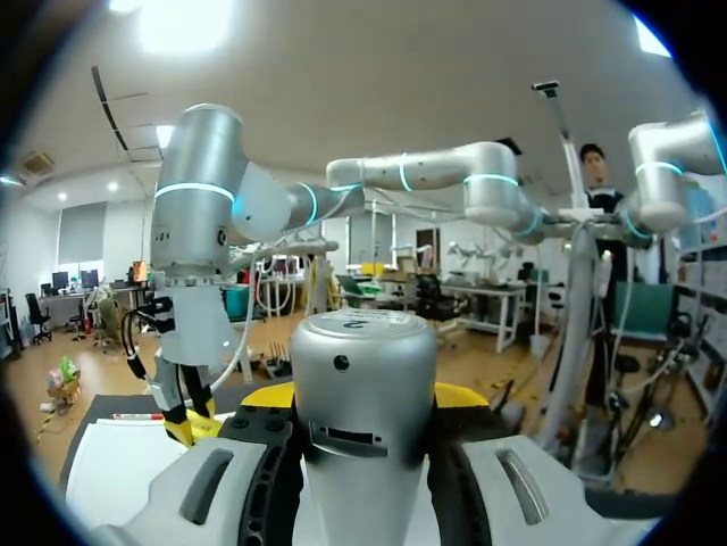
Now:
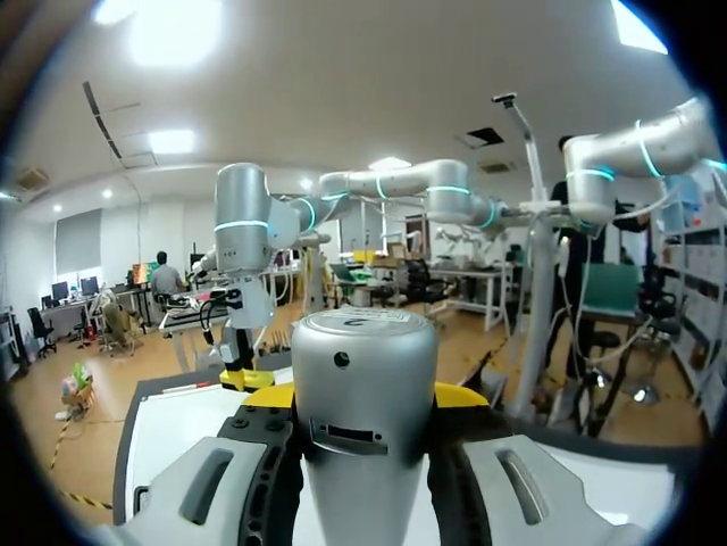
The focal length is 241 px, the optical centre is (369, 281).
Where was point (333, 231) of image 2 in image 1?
[342, 240]
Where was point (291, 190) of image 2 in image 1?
hidden
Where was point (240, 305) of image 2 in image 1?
[171, 325]
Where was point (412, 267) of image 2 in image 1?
[422, 283]
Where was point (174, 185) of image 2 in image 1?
hidden
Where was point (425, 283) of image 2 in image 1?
[435, 300]
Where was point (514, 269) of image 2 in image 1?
[527, 287]
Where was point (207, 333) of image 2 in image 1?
[135, 362]
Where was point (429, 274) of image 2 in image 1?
[440, 290]
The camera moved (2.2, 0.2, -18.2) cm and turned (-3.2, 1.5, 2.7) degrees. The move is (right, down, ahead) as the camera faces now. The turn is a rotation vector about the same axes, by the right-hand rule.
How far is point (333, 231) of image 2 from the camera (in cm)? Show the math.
Match in image 1: (342, 240)
Lens distortion: small
Corrected for the turn = (342, 240) rotated by (3.2, -1.5, -2.7) degrees = (333, 227)
Parallax in y = 227 − 231 = -4 px, too small to triangulate
Estimated depth ≈ 533.4 cm
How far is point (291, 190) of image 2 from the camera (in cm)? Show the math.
Match in image 1: hidden, so can't triangulate
Estimated depth ≈ 461.9 cm
